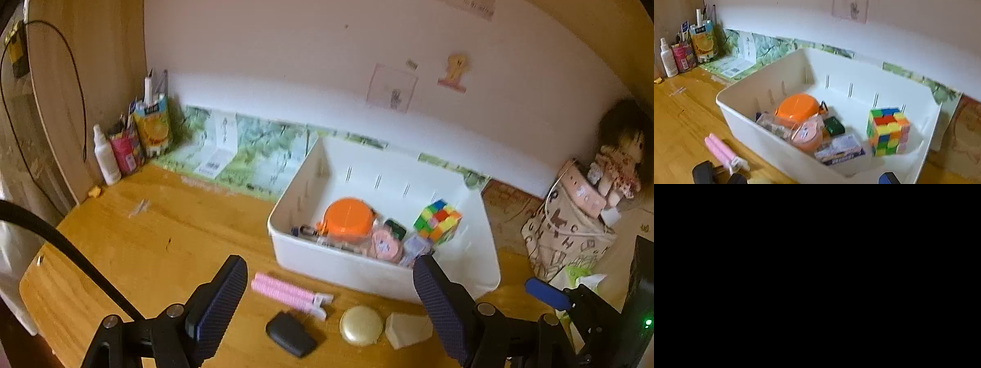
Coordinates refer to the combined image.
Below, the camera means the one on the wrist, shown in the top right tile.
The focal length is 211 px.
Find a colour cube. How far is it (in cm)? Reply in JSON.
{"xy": [887, 131], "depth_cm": 29.2}
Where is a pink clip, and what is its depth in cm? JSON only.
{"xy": [722, 148], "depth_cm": 31.7}
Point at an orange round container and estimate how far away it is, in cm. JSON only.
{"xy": [798, 109], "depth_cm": 35.1}
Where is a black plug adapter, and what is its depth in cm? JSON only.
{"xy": [705, 179], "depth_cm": 26.8}
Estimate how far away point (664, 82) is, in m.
0.543
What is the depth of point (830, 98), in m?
0.447
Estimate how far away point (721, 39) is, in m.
0.638
